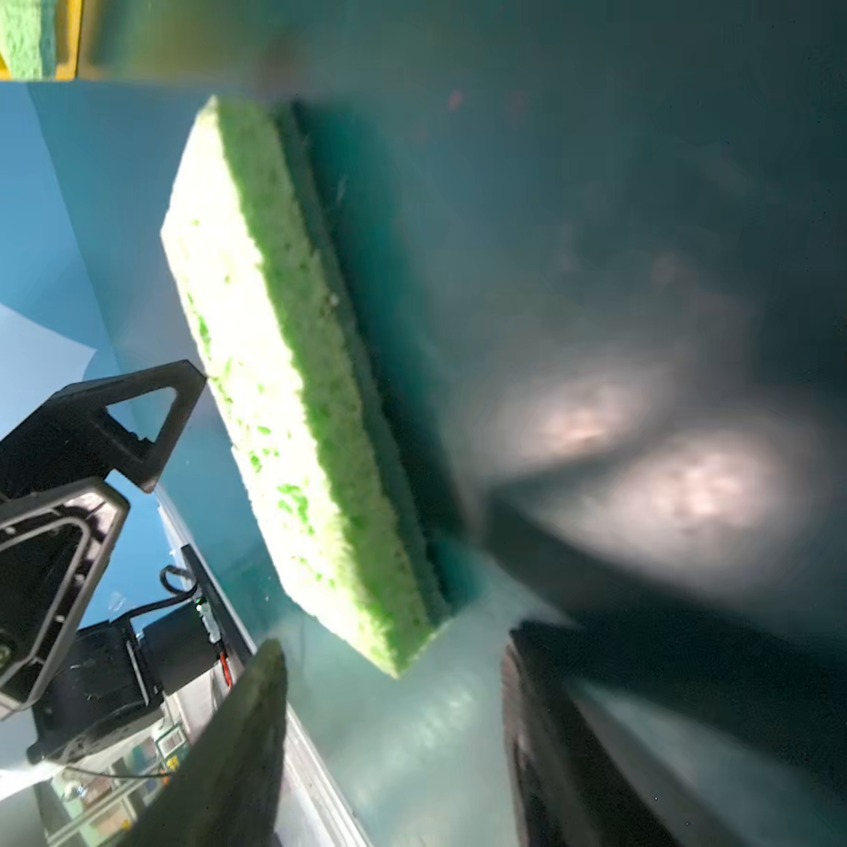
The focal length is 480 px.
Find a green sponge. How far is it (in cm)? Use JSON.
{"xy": [242, 233], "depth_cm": 9.5}
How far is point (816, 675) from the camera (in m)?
0.054
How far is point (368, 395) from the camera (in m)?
0.107
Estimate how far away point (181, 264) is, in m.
0.129
